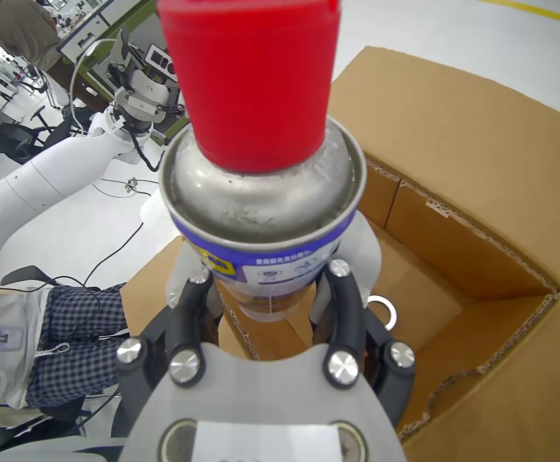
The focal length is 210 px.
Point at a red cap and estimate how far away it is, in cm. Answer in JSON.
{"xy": [253, 64], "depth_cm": 3.7}
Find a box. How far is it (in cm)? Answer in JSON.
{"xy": [460, 204], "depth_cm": 17.2}
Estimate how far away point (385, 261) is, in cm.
32.0
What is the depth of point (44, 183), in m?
0.32
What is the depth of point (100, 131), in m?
0.36
